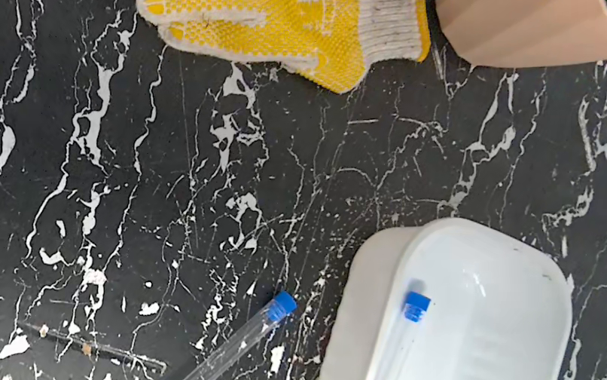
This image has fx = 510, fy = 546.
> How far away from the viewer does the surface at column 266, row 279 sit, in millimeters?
403
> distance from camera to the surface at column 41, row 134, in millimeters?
306
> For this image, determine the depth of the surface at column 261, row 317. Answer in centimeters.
39.0
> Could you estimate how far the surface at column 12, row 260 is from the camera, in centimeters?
29.5
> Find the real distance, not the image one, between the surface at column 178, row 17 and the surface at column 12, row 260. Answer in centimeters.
19.4
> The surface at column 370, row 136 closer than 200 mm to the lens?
no
